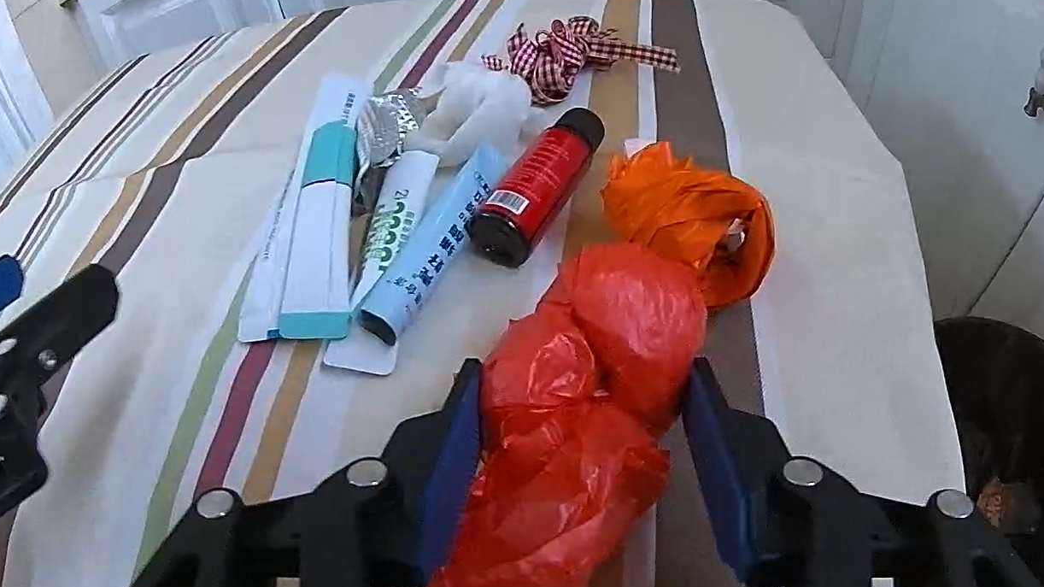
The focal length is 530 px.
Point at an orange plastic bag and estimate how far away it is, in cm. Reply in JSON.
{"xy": [671, 205], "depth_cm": 14.2}
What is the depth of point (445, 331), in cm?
15.9
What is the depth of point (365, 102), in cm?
20.7
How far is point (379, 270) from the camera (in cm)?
16.2
